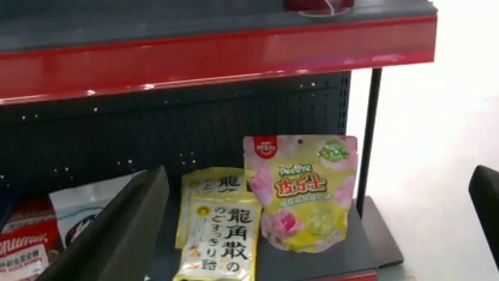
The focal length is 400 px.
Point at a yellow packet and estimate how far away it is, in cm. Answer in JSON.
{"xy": [224, 213], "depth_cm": 73.2}
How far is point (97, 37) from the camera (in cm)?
32.3
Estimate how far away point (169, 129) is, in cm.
75.1
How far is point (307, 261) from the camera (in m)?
0.688
